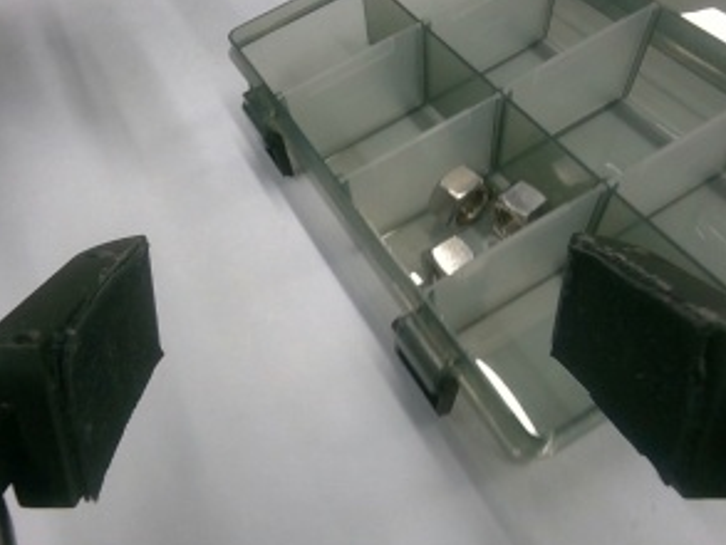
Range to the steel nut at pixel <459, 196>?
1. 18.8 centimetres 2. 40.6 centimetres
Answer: 1.
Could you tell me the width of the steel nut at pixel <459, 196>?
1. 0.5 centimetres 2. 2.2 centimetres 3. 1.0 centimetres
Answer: 2.
